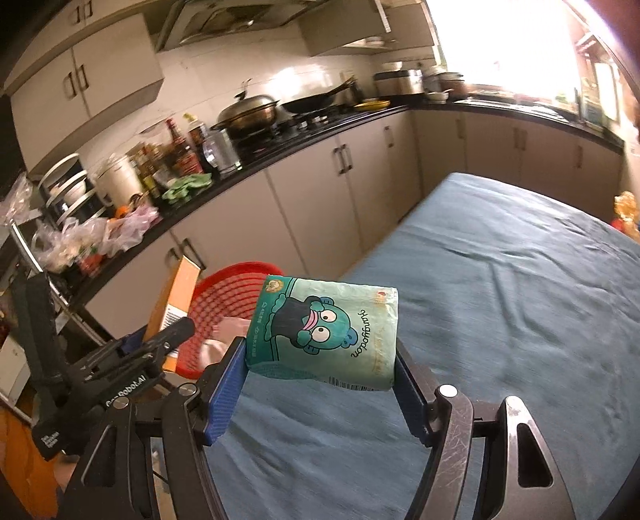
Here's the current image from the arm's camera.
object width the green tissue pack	4.5 centimetres
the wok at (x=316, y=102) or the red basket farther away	the wok
